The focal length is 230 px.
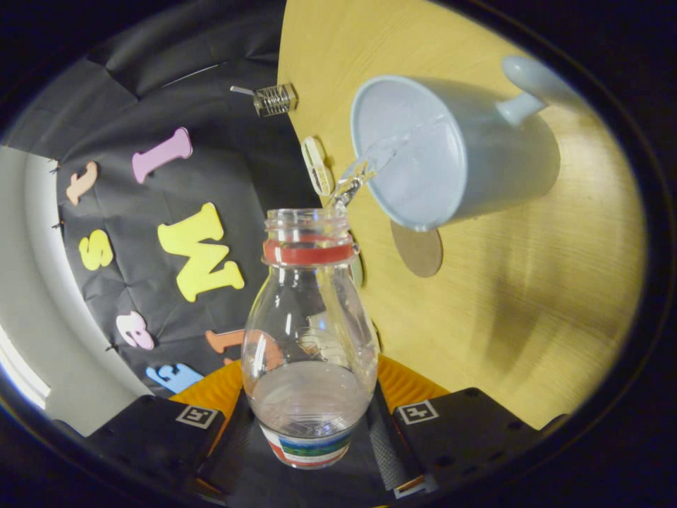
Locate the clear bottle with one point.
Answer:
[309, 331]

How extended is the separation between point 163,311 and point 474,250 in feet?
3.509

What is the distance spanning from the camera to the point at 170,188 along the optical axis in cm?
64.9

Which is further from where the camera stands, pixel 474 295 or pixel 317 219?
pixel 474 295

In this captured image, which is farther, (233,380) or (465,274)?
(465,274)

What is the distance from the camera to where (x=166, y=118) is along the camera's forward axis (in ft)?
1.848

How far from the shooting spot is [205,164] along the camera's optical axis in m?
0.652

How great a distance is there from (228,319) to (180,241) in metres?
0.394

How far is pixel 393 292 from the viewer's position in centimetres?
39.6

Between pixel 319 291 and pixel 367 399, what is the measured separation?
62mm

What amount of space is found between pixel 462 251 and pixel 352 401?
0.167 meters

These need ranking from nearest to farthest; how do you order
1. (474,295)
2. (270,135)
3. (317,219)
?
(317,219) → (474,295) → (270,135)

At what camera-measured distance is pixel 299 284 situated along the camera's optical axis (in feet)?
0.273

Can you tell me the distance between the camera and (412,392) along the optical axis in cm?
8.4

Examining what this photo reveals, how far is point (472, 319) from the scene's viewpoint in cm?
19.2

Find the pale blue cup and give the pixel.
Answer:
(448, 152)

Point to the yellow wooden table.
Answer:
(519,317)

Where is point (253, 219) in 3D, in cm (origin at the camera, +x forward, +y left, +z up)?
(72.3, 27.9, 13.6)

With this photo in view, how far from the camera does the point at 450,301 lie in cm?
22.6

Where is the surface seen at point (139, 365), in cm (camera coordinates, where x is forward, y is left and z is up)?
(76.7, 107.4, -70.8)
